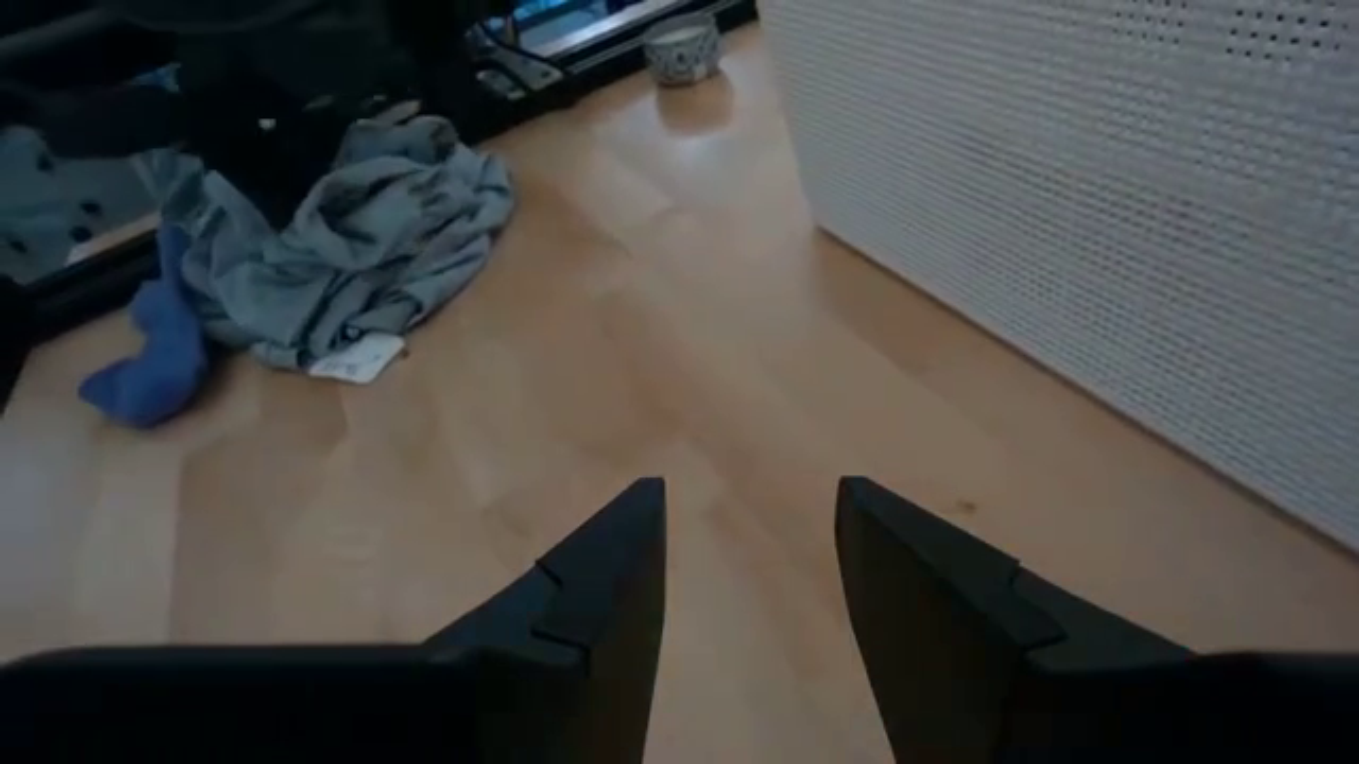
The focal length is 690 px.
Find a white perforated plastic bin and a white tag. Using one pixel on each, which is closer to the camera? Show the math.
White perforated plastic bin: at (1077, 155), depth ≈ 18.9 cm
White tag: at (355, 363), depth ≈ 37.0 cm
Depths: 18.9 < 37.0
Answer: white perforated plastic bin
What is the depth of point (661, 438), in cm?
28.4
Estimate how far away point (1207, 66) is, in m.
0.147
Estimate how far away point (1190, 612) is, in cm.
18.9
